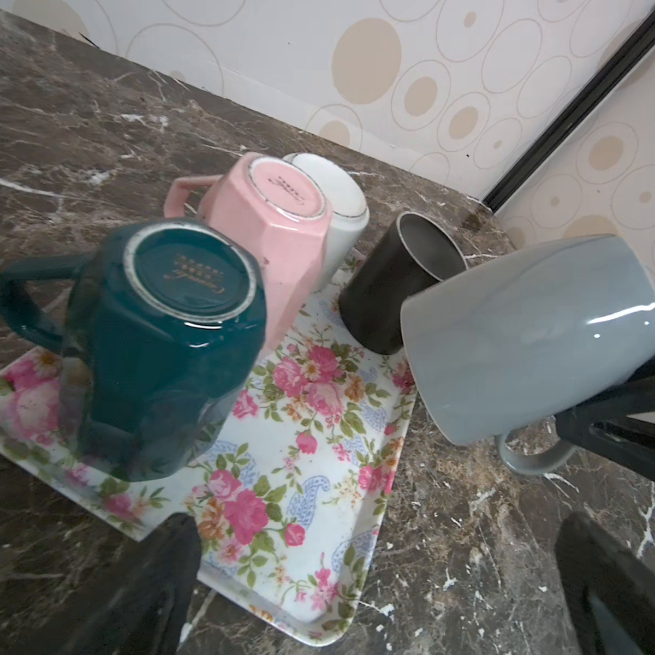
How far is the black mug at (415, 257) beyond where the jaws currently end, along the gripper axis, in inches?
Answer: 8.3 in
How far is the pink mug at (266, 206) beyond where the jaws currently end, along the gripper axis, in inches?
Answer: 5.3 in
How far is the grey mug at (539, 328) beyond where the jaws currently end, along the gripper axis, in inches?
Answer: 3.0 in
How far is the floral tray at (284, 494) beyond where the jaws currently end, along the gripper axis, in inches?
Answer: 4.0 in
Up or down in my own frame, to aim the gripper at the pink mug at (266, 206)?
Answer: Up
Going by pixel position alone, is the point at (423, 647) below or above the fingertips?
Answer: Below
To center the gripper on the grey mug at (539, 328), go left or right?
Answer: Right
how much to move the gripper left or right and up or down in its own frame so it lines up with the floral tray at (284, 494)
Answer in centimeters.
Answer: 5.6 cm to the left and 10.3 cm down
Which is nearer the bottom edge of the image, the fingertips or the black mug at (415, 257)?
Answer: The fingertips
